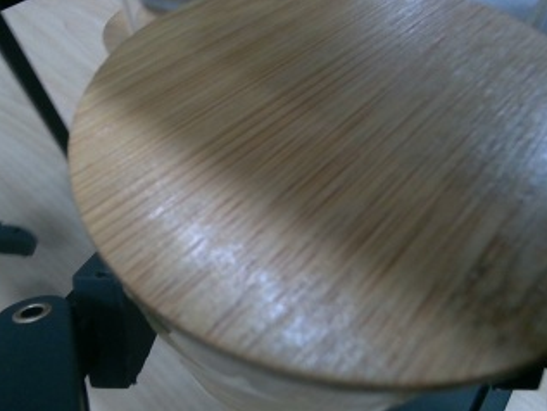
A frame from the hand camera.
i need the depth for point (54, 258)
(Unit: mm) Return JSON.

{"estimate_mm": 237}

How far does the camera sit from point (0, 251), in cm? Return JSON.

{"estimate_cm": 20.5}

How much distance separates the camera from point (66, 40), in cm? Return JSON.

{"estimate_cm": 36.5}

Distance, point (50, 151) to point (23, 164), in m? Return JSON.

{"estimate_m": 0.022}

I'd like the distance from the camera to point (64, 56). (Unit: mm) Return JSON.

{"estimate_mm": 351}

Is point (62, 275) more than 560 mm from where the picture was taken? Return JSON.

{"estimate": false}

